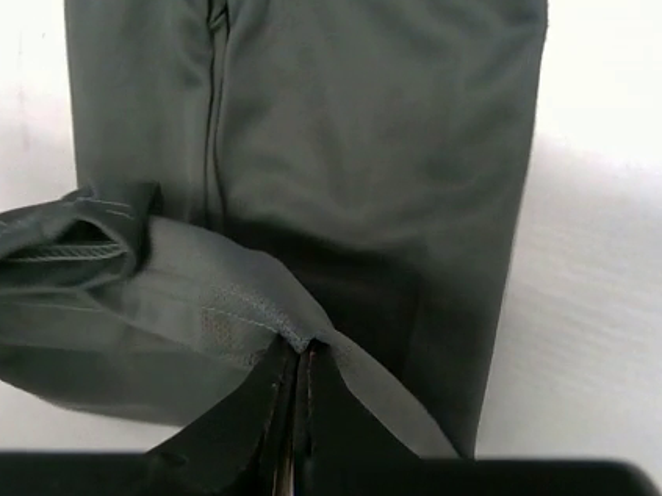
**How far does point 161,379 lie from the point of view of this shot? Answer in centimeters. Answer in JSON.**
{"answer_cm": 23}

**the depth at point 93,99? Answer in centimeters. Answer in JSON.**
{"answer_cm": 30}

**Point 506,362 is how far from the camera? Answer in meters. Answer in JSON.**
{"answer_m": 0.26}

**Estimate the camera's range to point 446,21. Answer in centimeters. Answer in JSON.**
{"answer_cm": 24}

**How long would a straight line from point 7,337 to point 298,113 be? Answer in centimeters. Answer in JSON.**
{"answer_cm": 14}

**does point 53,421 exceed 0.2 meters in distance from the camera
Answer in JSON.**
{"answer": true}

